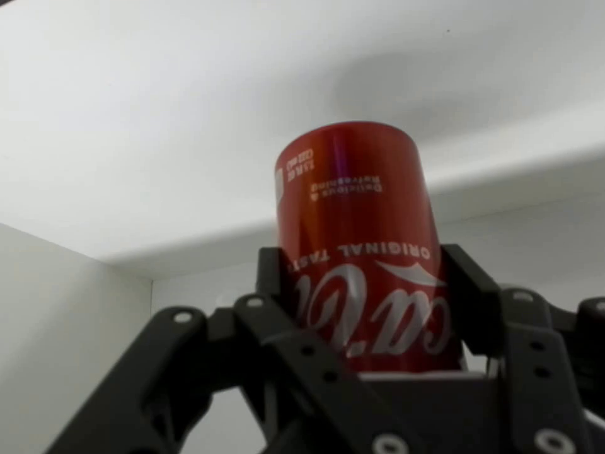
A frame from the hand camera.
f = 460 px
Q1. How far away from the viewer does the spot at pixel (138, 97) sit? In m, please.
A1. 0.225 m

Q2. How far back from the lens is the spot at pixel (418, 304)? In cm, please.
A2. 13.2 cm

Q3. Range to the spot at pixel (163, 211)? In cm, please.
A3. 35.1 cm

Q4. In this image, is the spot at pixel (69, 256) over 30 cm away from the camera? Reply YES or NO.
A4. YES

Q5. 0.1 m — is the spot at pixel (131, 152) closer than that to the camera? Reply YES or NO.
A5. NO

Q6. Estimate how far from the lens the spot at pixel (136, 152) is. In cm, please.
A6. 27.0 cm

